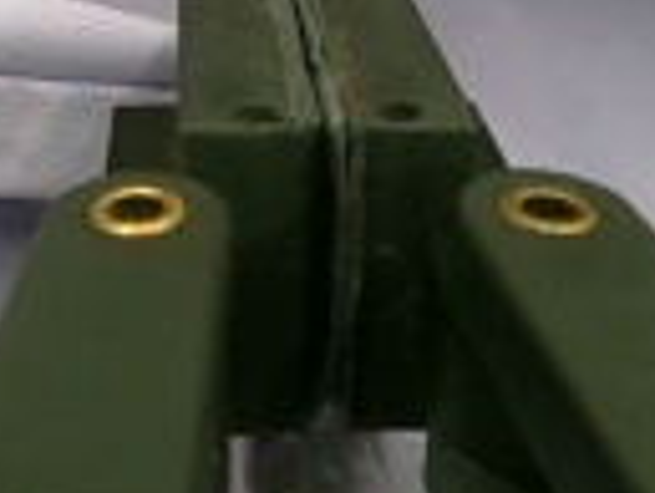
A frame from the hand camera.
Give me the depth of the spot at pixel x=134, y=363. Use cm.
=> 6.5 cm
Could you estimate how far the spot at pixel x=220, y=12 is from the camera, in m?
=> 0.107 m
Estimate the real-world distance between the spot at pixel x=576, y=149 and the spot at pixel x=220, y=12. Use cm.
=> 5.6 cm
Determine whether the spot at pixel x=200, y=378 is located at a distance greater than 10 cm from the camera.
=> no
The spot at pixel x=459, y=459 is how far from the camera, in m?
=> 0.088 m
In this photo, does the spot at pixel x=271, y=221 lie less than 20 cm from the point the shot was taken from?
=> yes
